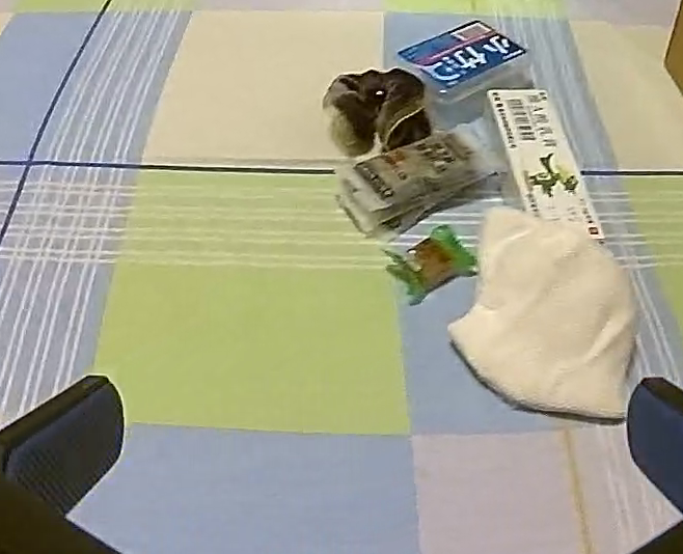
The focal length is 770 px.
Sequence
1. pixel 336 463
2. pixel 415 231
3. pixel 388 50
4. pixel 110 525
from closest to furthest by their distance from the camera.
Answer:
1. pixel 110 525
2. pixel 336 463
3. pixel 415 231
4. pixel 388 50

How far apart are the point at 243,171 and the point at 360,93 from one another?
0.275 feet

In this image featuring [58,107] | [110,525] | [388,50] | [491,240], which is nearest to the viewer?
[110,525]

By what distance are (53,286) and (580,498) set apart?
0.281 metres

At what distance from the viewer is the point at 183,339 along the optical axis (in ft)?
1.231

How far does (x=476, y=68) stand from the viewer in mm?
474

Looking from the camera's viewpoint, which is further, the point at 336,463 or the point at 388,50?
the point at 388,50

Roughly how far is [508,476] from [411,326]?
0.305 ft

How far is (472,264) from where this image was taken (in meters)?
0.406

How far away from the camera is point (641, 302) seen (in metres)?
0.397

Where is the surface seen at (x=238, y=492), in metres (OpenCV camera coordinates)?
(-0.044, 0.093, 0.322)

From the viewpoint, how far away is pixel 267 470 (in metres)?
0.330

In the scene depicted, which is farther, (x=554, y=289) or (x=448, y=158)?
(x=448, y=158)

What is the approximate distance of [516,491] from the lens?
12.78 inches

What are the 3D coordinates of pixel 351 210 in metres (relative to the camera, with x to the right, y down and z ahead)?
(0.005, -0.037, 0.429)

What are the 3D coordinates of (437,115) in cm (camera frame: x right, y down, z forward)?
(5.9, -10.0, 47.0)

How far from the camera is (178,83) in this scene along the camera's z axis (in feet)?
1.662

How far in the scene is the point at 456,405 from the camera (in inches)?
13.99

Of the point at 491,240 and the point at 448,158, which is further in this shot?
the point at 448,158

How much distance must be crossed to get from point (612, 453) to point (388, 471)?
104 mm

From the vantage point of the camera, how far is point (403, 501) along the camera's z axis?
1.055ft

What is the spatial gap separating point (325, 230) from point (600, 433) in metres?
0.182

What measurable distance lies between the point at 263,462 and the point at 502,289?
13.6 centimetres
